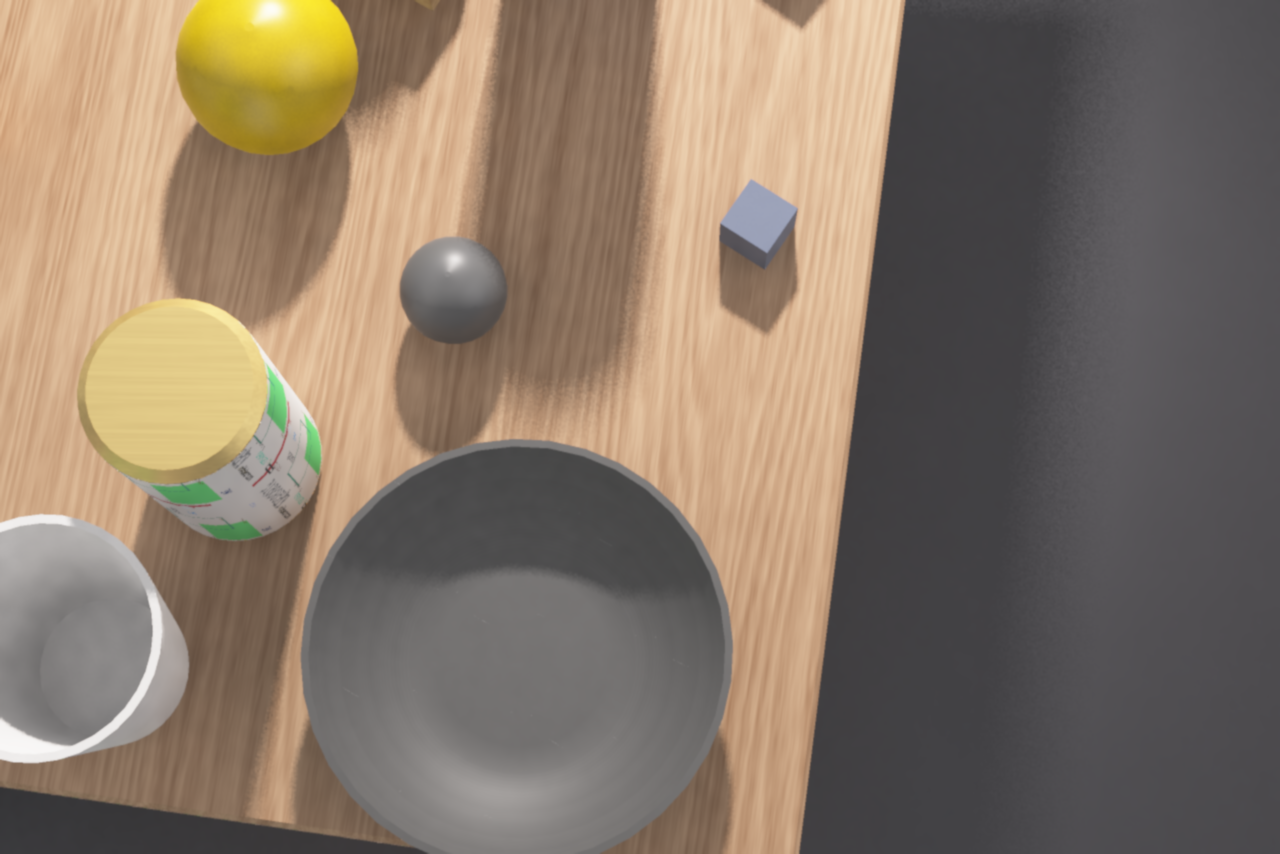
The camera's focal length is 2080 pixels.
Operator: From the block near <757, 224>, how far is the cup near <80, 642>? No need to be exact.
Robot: 313 mm
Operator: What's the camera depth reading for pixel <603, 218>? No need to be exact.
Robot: 854 mm
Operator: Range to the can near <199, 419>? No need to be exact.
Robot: 712 mm
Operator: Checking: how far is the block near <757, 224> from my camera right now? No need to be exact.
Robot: 828 mm
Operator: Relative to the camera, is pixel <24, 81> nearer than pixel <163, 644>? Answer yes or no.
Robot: No
